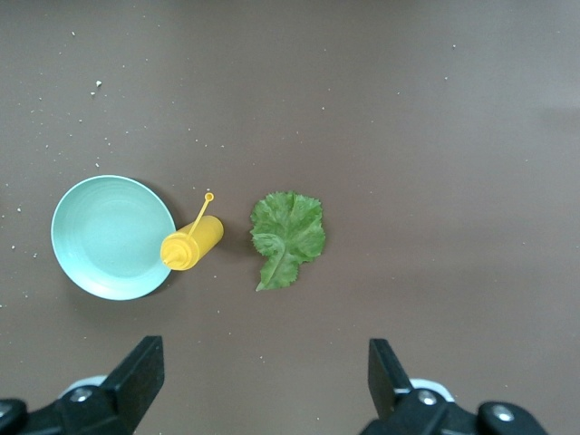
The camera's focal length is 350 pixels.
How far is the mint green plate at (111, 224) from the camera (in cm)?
56.4
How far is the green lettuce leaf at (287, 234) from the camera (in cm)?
55.6
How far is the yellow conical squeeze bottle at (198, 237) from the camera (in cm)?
44.5
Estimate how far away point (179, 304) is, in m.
0.583
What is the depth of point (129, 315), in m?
0.588
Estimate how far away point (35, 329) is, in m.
0.596
